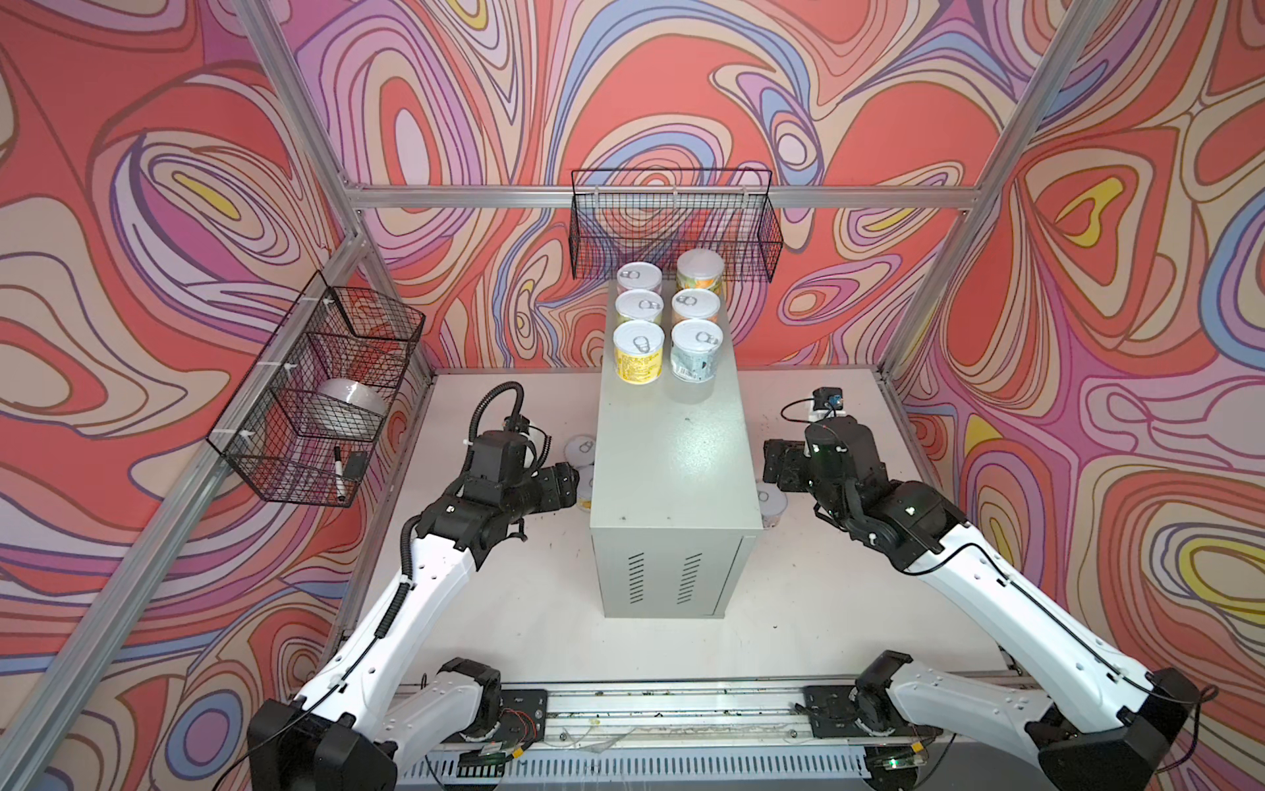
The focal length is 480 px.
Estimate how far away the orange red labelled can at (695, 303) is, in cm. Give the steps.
Real size ≈ 7.6 cm
Endpoints: (671, 303), (719, 303)
Size in pixels = 719 − 671 = 48 px
Depth = focal length × real size ÷ size in pixels = 480 × 7.6 ÷ 48 = 76.0 cm
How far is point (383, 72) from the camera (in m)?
0.78
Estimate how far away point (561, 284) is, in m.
1.10
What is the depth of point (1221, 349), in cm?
55.5
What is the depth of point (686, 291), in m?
0.78
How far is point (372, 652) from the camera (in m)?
0.42
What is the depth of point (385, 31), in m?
0.74
